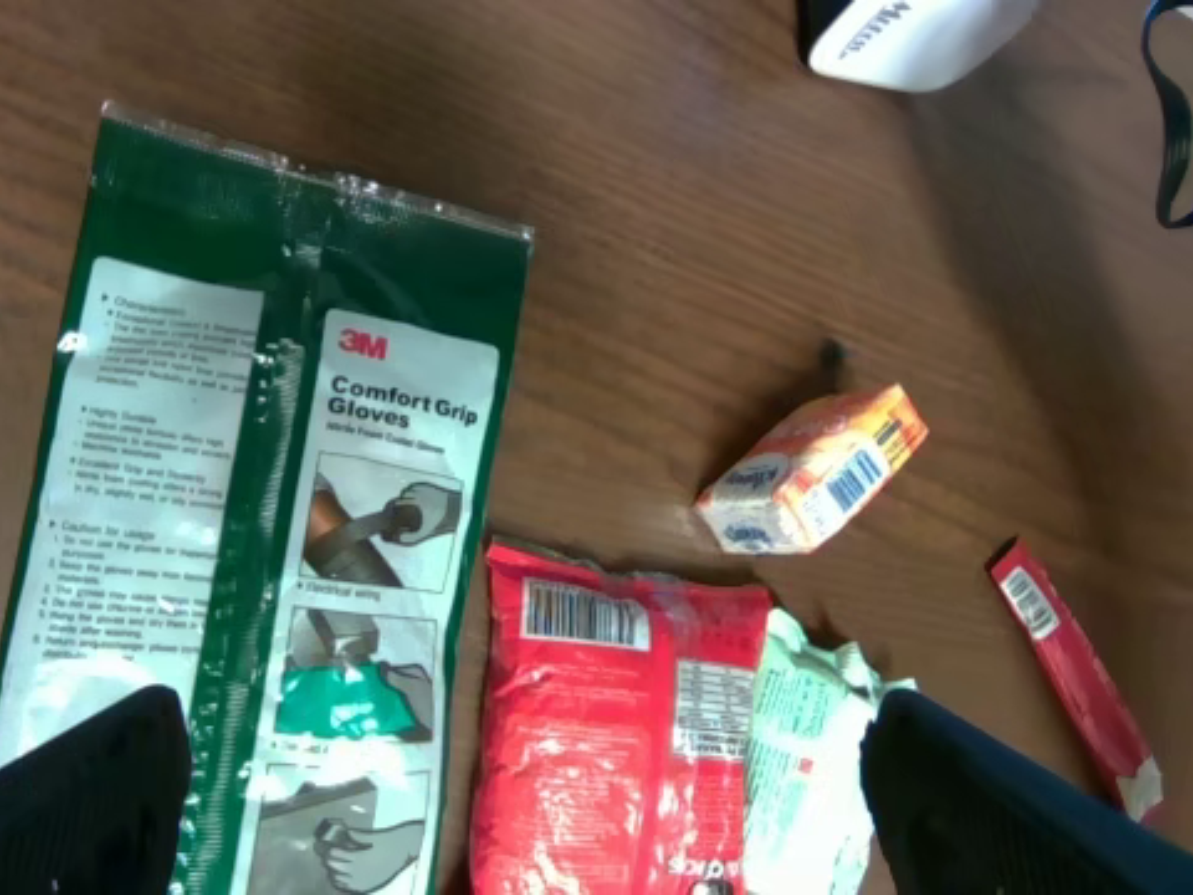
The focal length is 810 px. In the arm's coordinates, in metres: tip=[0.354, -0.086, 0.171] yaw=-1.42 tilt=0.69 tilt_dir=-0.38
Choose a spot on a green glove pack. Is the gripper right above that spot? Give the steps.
Green glove pack: pixel (292, 321)
Spot straight below the gripper: (304, 622)
Gap right in the picture ≈ -0.008 m
Gap up in the picture ≈ 0.093 m
Picture right, in the arm's axes = (cos(yaw), sin(yaw)) = (cos(-1.42), sin(-1.42)) = (0.150, -0.989)
Picture up, in the arm's axes = (-sin(yaw), cos(yaw)) = (0.989, 0.150)
Move = gap right × picture right + gap up × picture up = -0.008 × (0.150, -0.989) + 0.093 × (0.989, 0.150) = (0.091, 0.022) m
New position = tip + move = (0.354, -0.086) + (0.091, 0.022) = (0.445, -0.064) m
Length of the move = √(0.091² + 0.022²) = 0.094 m
Lined up (within 0.02 m)? 0.094 ≥ 0.02, so no
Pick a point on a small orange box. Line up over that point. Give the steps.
Small orange box: pixel (826, 458)
Spot straight below the gripper: (304, 622)
Gap right in the picture ≈ 0.168 m
Gap up in the picture ≈ 0.054 m
Picture right, in the arm's axes = (cos(yaw), sin(yaw)) = (cos(-1.42), sin(-1.42)) = (0.150, -0.989)
Picture up, in the arm's axes = (-sin(yaw), cos(yaw)) = (0.989, 0.150)
Move = gap right × picture right + gap up × picture up = 0.168 × (0.150, -0.989) + 0.054 × (0.989, 0.150) = (0.079, -0.158) m
New position = tip + move = (0.354, -0.086) + (0.079, -0.158) = (0.433, -0.244) m
Length of the move = √(0.079² + (-0.158)²) = 0.177 m
Lined up to begin with (within 0.02 m)? 0.177 ≥ 0.02, so no
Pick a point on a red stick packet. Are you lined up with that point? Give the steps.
Red stick packet: pixel (1119, 749)
Spot straight below the gripper: (304, 622)
Gap right in the picture ≈ 0.376 m
Gap up in the picture ≈ -0.069 m
Picture right, in the arm's axes = (cos(yaw), sin(yaw)) = (cos(-1.42), sin(-1.42)) = (0.150, -0.989)
Picture up, in the arm's axes = (-sin(yaw), cos(yaw)) = (0.989, 0.150)
Move = gap right × picture right + gap up × picture up = 0.376 × (0.150, -0.989) + (-0.069) × (0.989, 0.150) = (-0.012, -0.382) m
New position = tip + move = (0.354, -0.086) + (-0.012, -0.382) = (0.342, -0.468) m
Length of the move = √((-0.012)² + (-0.382)²) = 0.382 m
Lined up (within 0.02 m)? 0.382 ≥ 0.02, so no
